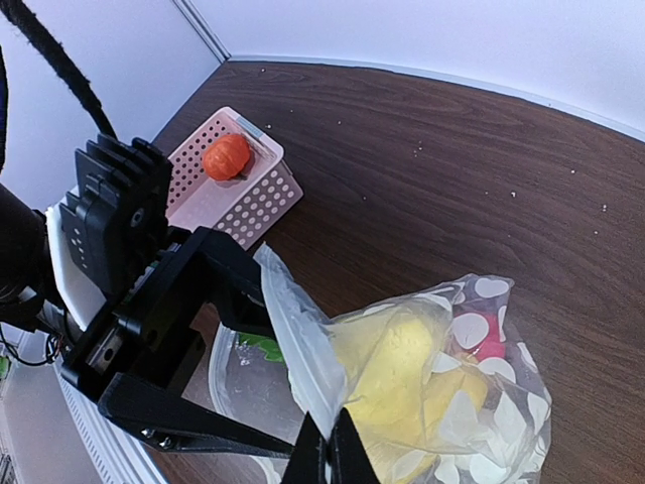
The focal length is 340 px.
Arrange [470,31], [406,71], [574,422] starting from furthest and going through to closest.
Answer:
[406,71]
[470,31]
[574,422]

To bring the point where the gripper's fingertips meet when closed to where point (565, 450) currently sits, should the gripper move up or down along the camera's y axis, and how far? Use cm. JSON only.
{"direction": "down", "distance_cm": 13.6}

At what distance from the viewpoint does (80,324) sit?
12.7 cm

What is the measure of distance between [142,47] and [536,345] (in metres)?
0.97

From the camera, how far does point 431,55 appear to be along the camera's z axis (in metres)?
0.47

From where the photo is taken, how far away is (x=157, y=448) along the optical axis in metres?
0.13

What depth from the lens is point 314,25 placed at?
55.6cm

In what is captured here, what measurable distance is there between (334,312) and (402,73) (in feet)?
1.30

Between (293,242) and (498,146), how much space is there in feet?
0.95

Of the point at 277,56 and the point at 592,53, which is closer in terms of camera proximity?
the point at 592,53

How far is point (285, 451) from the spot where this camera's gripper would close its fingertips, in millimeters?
43

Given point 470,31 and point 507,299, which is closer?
point 507,299

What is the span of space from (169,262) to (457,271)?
0.924 ft

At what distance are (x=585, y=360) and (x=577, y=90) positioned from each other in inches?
13.48

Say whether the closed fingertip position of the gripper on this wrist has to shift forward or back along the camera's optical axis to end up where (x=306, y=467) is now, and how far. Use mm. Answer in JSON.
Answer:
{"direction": "back", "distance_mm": 29}

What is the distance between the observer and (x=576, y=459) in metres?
0.21

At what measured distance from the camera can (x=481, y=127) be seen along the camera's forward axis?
15.93 inches

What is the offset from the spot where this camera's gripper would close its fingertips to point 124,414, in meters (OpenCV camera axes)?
(-0.079, 0.012, 0.010)

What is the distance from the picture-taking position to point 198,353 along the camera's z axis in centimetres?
18.0

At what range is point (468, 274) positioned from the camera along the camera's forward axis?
331 millimetres

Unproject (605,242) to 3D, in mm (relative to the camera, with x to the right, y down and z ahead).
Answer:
(296, 3, 281)

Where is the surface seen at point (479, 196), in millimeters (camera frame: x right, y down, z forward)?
(175, -50, 365)

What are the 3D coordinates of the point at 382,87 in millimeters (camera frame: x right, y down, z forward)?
(89, -246, 510)

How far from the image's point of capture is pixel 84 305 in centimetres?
12.8

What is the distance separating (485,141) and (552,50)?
0.527 ft

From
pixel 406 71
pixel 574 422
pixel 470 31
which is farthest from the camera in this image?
pixel 406 71

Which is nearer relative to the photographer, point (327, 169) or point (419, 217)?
point (419, 217)
